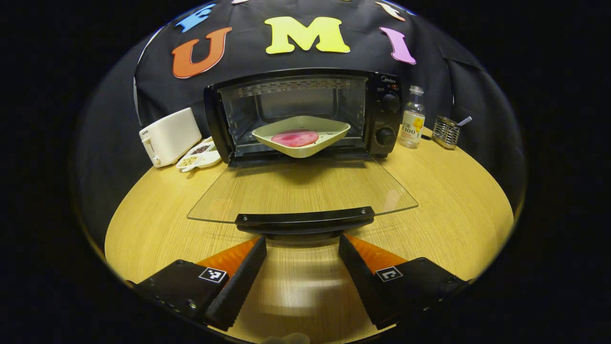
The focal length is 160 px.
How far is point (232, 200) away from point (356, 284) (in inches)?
8.04

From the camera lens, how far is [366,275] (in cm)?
7.1

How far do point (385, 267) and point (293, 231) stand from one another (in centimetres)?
8.9

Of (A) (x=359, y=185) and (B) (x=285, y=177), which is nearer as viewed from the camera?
(A) (x=359, y=185)

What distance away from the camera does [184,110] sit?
13.59 inches

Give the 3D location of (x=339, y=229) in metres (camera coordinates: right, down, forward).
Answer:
(0.033, 0.057, 0.132)

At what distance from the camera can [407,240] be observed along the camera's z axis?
0.132m

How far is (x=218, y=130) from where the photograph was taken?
0.724ft

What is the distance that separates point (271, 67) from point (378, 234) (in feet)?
2.009

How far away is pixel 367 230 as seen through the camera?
0.511 ft

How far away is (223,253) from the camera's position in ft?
0.318

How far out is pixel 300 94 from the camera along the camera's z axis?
0.396m

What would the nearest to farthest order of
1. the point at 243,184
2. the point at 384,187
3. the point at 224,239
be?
the point at 224,239 < the point at 384,187 < the point at 243,184

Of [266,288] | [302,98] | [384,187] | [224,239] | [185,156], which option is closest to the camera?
[266,288]

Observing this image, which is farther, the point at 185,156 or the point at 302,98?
the point at 302,98

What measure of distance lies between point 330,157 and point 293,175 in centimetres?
7.1

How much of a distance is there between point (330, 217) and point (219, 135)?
23.0cm

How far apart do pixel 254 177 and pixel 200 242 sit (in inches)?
6.10

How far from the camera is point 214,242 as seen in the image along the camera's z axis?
0.490 ft

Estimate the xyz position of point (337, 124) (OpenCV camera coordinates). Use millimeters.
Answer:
(60, -104, 255)

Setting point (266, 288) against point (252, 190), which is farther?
point (252, 190)

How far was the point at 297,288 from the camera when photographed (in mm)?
106

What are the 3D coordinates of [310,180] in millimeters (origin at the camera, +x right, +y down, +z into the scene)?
(9, 10, 239)
